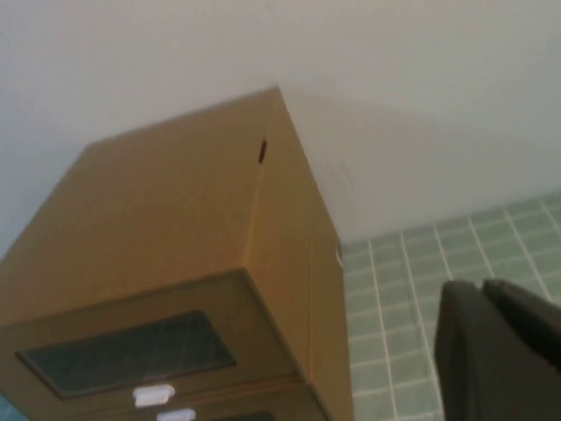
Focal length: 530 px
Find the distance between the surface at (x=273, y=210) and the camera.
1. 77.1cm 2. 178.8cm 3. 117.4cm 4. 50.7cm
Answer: 4
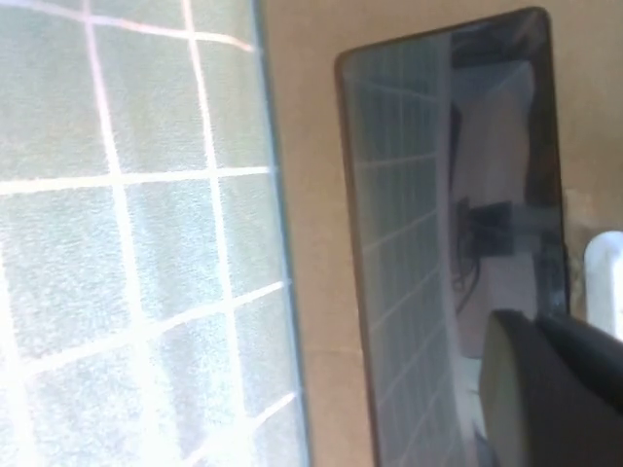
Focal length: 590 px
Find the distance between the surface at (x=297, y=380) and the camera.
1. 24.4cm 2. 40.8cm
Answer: 1
